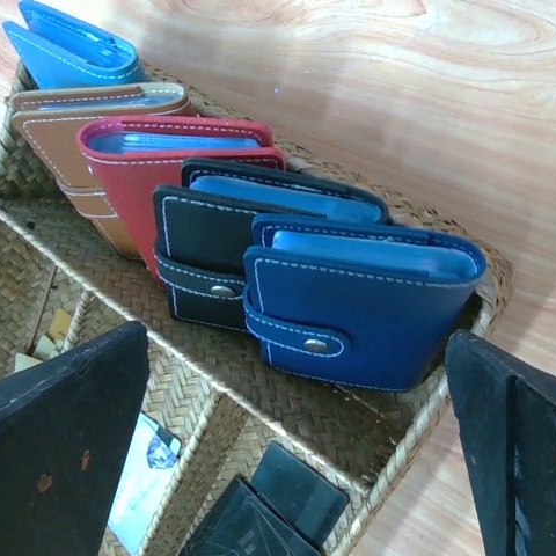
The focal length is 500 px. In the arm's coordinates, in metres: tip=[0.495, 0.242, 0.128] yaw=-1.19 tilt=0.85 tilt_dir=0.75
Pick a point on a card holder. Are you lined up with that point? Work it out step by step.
Card holder: at (359, 289)
Spot straight below the gripper: (334, 316)
Gap right in the picture: about 0.012 m
Gap up in the picture: about 0.011 m
Picture right, in the arm's axes = (cos(yaw), sin(yaw)) = (cos(-1.19), sin(-1.19)) = (0.372, -0.928)
Picture up, in the arm's axes = (-sin(yaw), cos(yaw)) = (0.928, 0.372)
Move = gap right * picture right + gap up * picture up = 0.012 * (0.372, -0.928) + 0.011 * (0.928, 0.372) = (0.015, -0.007) m
Target = tip + move = (0.495, 0.242) + (0.015, -0.007) = (0.510, 0.235) m
Length of the move = sqrt(0.015^2 + (-0.007)^2) = 0.017 m
Lined up (within 0.02 m)? 0.017 < 0.02, so yes
